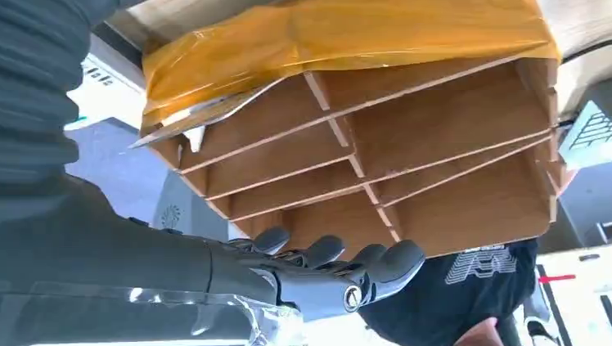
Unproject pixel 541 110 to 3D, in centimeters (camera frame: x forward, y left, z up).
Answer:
(16.7, -11.4, 3.0)

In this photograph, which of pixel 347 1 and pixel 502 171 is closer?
pixel 347 1

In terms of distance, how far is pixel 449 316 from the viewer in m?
0.770

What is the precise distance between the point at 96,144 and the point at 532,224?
6.729 ft

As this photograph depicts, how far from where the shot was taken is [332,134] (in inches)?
7.51

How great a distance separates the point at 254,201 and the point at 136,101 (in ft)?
0.318

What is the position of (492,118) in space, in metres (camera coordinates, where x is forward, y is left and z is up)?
(0.177, -0.095, 0.028)

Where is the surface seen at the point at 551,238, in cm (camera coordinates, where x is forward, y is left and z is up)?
(231.0, -164.6, -43.8)

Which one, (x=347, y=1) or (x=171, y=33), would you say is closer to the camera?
(x=347, y=1)

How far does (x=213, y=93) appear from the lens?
0.173 m

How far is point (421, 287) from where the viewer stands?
2.542 feet

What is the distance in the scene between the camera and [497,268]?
32.79 inches

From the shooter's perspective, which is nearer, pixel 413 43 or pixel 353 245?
pixel 413 43

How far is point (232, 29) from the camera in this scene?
0.179 metres

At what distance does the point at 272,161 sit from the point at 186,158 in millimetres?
49

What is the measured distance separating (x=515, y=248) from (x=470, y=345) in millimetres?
273

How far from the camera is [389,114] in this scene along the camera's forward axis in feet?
0.675

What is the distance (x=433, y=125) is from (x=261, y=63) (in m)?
0.097

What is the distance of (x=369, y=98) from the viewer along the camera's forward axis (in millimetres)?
161

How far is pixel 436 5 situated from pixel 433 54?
21 millimetres

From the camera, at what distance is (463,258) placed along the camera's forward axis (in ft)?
2.647
